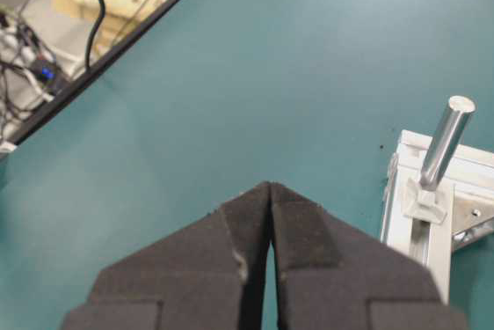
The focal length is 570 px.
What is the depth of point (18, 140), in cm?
30.8
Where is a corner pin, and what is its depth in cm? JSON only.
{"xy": [447, 142], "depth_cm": 24.1}
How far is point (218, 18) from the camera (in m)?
0.406
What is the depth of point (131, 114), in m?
0.328
